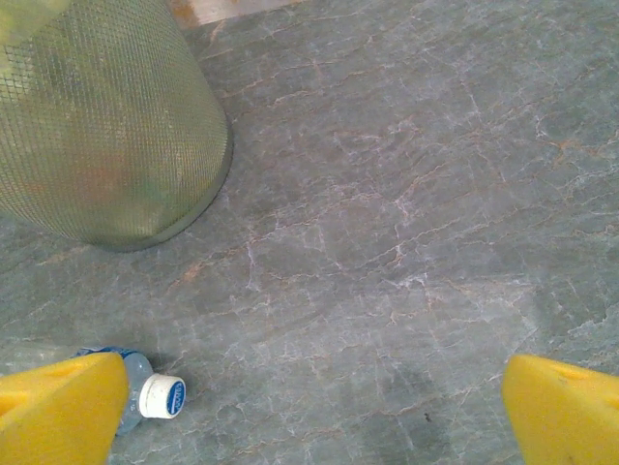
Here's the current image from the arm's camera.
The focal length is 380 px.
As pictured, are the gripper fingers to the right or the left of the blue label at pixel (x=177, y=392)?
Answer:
right
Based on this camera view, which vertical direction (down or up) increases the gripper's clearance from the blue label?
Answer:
up
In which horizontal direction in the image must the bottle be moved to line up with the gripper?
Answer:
right
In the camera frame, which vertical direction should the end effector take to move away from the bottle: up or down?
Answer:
up
